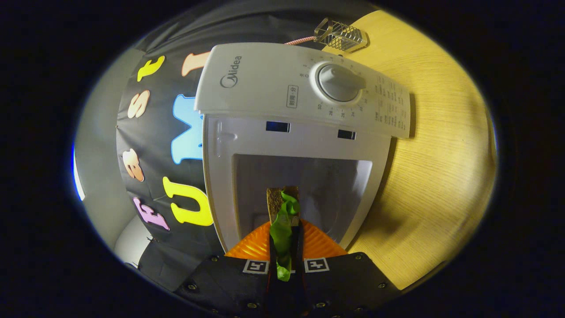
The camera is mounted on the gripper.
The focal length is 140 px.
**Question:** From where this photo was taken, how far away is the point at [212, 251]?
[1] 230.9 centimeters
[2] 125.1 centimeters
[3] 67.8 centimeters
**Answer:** [3] 67.8 centimeters

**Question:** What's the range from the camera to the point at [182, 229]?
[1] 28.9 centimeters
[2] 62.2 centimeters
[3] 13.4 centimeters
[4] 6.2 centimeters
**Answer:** [2] 62.2 centimeters

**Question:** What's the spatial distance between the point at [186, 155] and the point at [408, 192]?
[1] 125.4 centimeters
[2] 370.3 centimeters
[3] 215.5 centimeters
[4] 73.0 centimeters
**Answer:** [4] 73.0 centimeters

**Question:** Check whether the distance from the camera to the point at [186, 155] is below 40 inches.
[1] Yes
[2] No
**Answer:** [1] Yes

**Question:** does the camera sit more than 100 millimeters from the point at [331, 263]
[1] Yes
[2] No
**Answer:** [2] No

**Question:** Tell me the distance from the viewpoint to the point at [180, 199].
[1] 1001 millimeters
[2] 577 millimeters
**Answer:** [2] 577 millimeters

